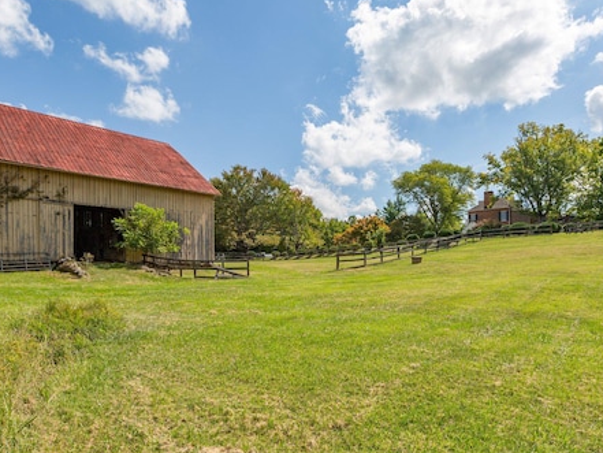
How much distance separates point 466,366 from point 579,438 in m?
1.65

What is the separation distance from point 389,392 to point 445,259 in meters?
19.8

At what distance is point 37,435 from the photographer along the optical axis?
339cm

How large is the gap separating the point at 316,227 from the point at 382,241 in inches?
623

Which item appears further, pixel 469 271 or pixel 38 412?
pixel 469 271

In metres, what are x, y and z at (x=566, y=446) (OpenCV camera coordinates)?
(2.31, 1.92, 3.11)

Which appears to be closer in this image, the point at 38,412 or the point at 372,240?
the point at 38,412

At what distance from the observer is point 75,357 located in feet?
17.7

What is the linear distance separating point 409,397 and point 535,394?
1427 millimetres

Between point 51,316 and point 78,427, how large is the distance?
3.60 metres

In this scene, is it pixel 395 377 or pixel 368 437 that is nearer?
pixel 368 437

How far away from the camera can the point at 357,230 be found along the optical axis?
46.6 m

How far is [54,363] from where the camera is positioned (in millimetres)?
5216

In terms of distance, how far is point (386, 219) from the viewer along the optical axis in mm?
54905

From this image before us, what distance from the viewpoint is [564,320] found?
274 inches

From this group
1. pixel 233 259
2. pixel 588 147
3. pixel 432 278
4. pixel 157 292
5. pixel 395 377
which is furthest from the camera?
pixel 588 147

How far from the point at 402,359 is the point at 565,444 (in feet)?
7.19

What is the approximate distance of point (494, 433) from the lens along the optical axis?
3335 mm

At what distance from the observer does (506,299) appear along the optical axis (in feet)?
29.8

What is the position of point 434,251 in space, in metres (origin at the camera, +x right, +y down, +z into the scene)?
(10.68, 2.02, 29.31)

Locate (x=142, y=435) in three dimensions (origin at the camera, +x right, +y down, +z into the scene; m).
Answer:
(-1.48, 1.96, 3.46)

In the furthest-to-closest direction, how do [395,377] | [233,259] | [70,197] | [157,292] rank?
1. [233,259]
2. [70,197]
3. [157,292]
4. [395,377]

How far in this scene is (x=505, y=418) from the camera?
3573mm
